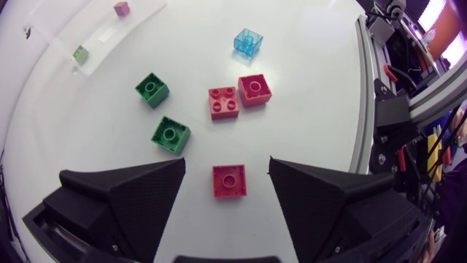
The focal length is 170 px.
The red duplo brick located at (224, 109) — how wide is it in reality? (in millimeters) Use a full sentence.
The true width of the red duplo brick located at (224, 109) is 32 millimeters.

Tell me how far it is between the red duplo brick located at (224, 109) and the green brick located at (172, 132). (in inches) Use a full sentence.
As the crow flies, the red duplo brick located at (224, 109) to the green brick located at (172, 132) is 2.5 inches.

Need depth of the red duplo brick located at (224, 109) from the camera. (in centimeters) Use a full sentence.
In camera coordinates, the red duplo brick located at (224, 109) has a depth of 18.2 centimeters.

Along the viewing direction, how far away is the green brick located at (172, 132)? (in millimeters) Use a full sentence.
Along the camera's viewing axis, the green brick located at (172, 132) is 173 millimeters out.

